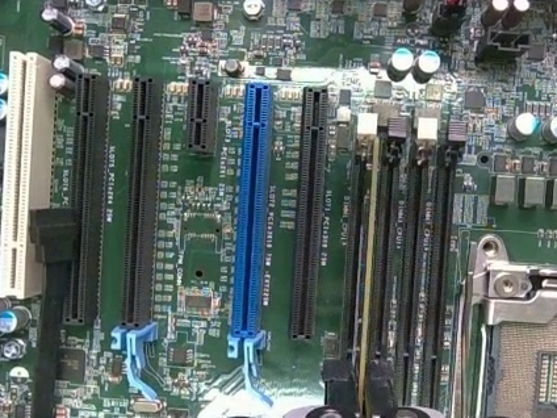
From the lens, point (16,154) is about 19.1 centimeters away.
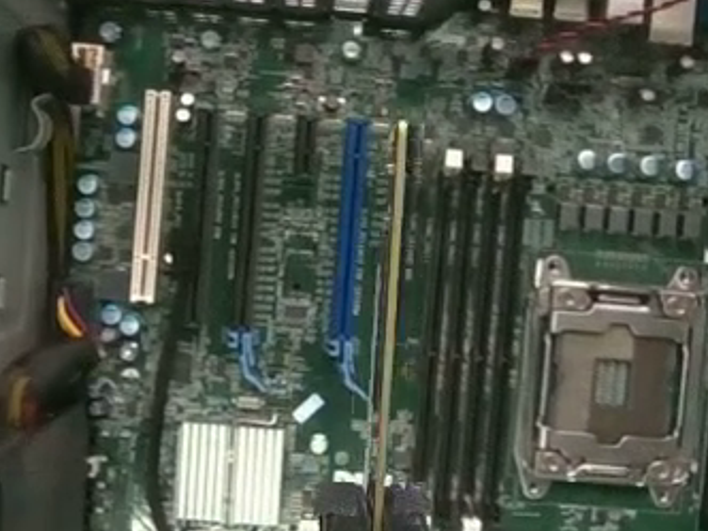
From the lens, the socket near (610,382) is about 36.2 centimeters away.
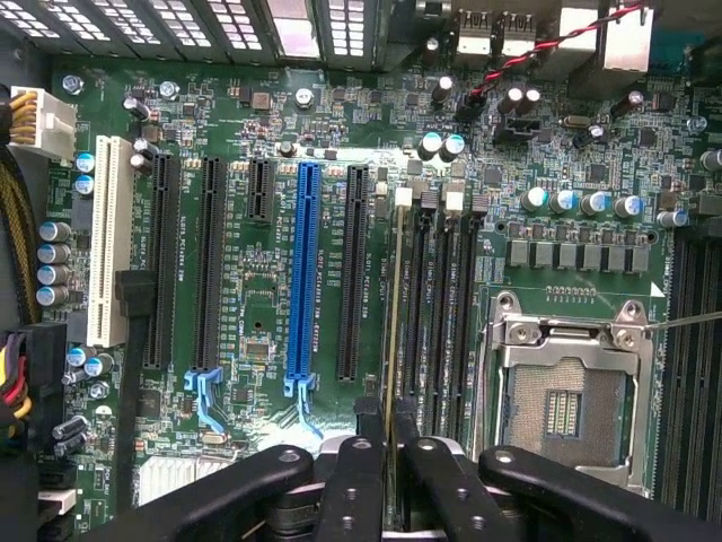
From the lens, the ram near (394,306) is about 18.8 centimeters away.
